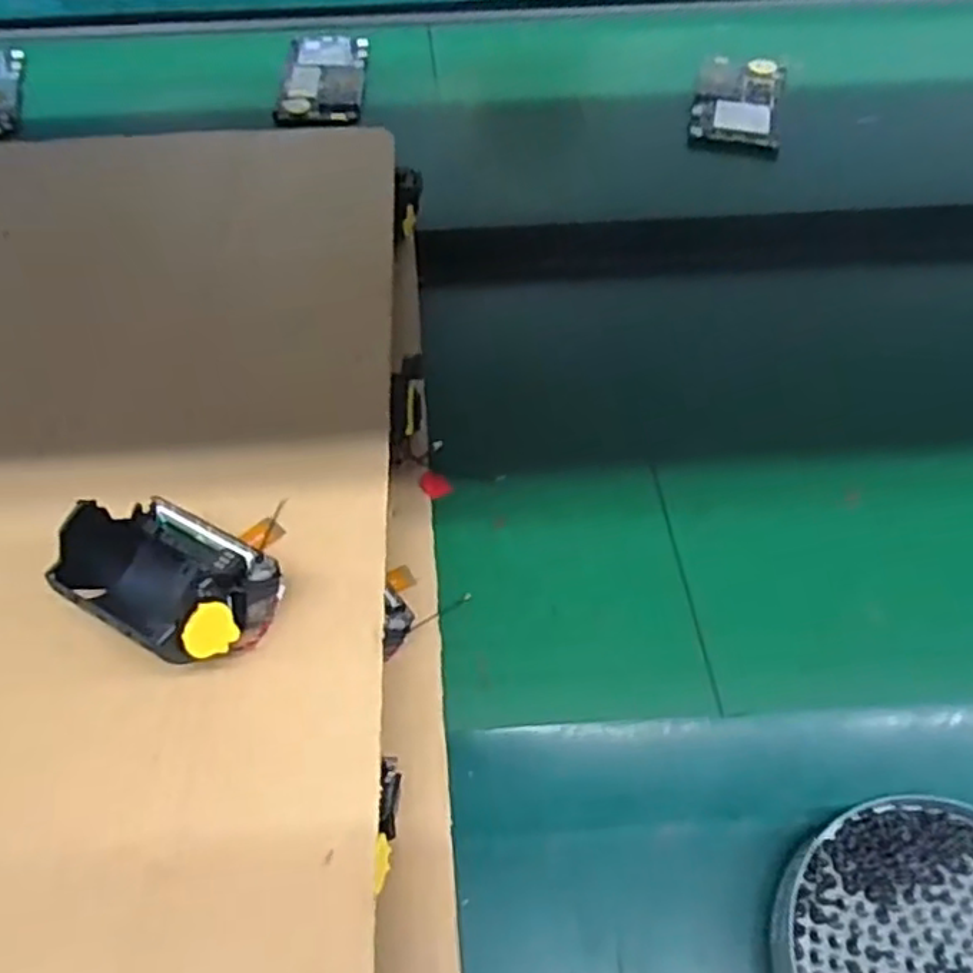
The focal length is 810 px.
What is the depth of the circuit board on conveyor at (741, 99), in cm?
63.4
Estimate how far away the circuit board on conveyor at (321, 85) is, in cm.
64.8
